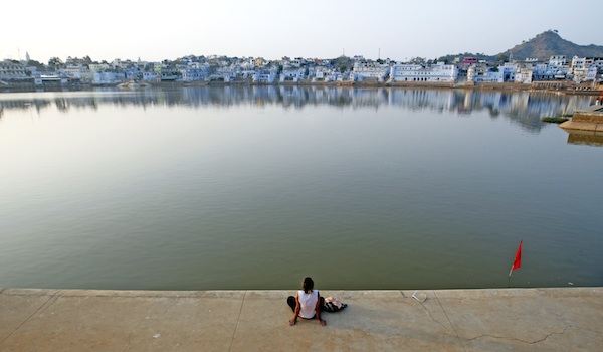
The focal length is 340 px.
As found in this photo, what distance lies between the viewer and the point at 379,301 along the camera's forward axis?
21.4 feet

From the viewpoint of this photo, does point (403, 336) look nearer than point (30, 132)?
Yes

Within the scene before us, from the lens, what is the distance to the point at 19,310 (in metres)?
6.33

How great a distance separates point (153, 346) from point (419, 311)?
4.63 metres

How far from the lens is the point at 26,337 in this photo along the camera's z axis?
5.61 m

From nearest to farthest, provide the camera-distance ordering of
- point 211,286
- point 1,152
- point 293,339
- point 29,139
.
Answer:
point 293,339, point 211,286, point 1,152, point 29,139

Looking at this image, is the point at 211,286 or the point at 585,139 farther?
the point at 585,139

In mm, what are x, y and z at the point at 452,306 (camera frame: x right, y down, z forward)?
(2853, 2455, 6363)

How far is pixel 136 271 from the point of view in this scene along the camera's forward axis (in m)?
9.23

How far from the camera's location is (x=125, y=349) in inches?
211

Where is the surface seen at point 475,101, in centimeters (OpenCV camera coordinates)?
(3909, -1678, 7562)

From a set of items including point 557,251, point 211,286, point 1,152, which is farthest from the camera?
point 1,152

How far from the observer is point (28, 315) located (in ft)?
20.3

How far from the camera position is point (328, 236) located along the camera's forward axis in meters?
11.1

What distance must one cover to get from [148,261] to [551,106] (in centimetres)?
7562

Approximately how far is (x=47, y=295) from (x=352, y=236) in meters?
8.05

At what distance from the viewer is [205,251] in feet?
33.3

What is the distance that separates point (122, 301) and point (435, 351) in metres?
5.73

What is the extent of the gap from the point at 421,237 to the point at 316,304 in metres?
6.36

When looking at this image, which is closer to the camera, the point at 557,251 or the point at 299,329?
the point at 299,329

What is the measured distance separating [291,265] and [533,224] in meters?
9.13

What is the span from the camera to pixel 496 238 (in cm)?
1109

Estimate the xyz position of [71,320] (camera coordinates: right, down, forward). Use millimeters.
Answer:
(-4097, 2573, 6020)
